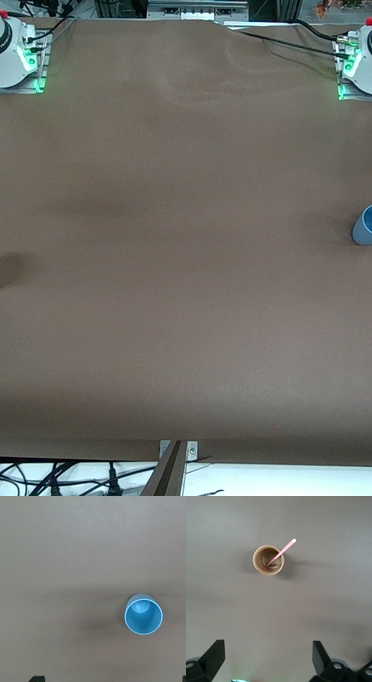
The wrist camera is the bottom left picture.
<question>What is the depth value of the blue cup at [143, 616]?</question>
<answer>21.8 inches</answer>
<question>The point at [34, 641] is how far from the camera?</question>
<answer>24.5 inches</answer>
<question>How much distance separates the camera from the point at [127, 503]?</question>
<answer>20.2 inches</answer>
